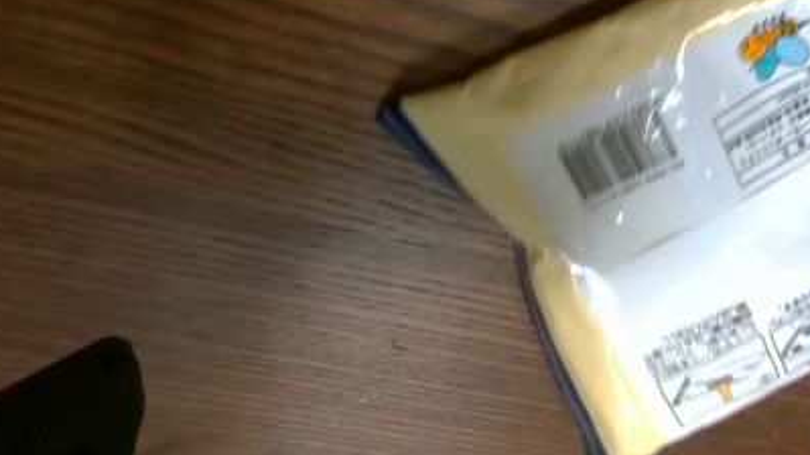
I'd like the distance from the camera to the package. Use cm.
17 cm

